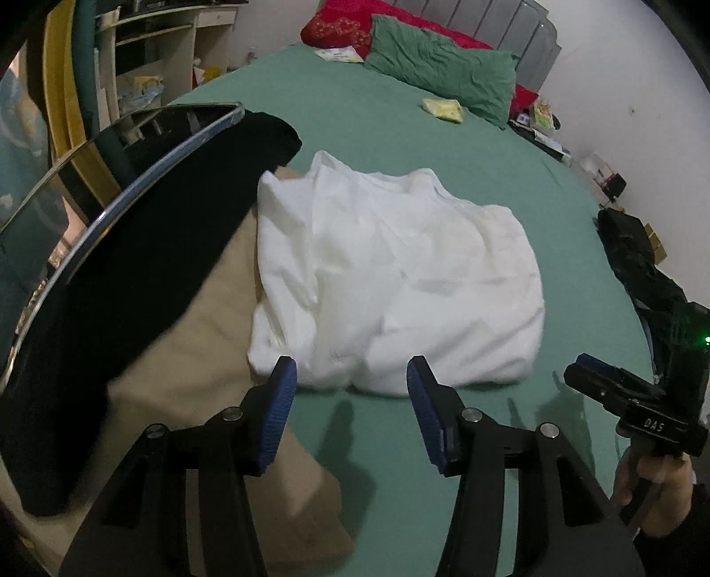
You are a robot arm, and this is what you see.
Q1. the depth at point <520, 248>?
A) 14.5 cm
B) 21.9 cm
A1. B

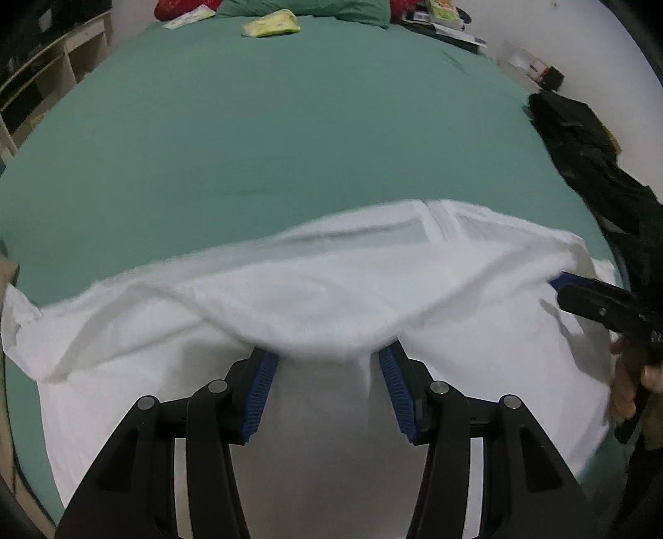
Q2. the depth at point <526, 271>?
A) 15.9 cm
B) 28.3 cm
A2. A

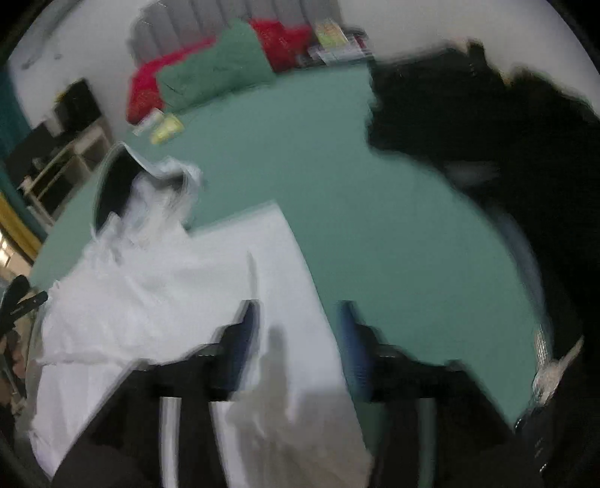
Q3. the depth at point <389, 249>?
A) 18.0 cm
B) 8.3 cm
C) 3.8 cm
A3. A

